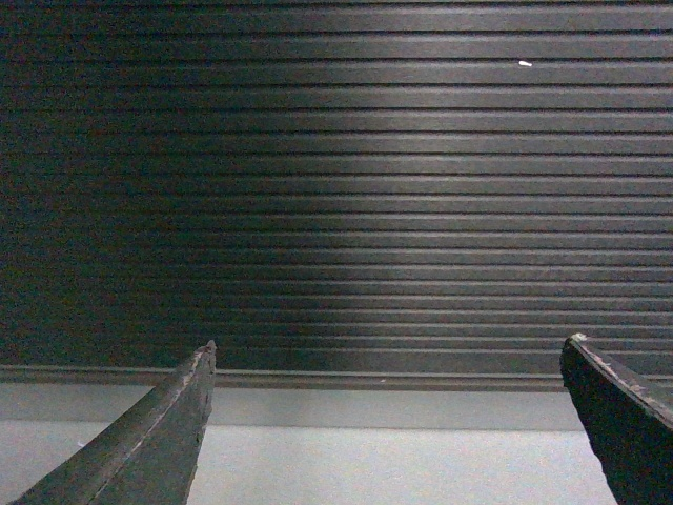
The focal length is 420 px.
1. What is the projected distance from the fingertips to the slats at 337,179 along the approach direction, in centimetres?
36
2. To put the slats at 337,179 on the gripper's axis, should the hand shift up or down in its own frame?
down
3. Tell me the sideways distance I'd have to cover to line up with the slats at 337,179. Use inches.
1 to the left
